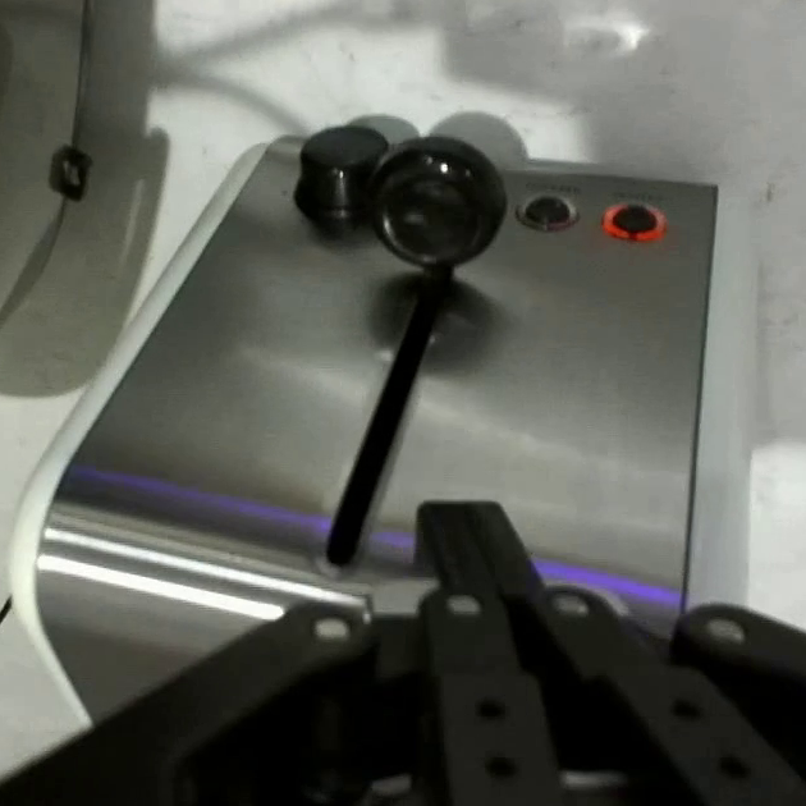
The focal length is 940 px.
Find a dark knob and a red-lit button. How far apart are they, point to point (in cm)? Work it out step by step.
Dark knob: at (436, 183), depth ≈ 21.4 cm
Red-lit button: at (635, 221), depth ≈ 24.5 cm
Difference in the image plane ≈ 5.7 cm
Depth difference = 24.5 − 21.4 = 3.1 cm
Total distance = √(difference in the image plane² + depth difference²) = √(5.7² + 3.1²) = 6.5 cm
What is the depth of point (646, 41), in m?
0.258
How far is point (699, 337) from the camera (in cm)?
21.7
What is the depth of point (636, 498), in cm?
19.0
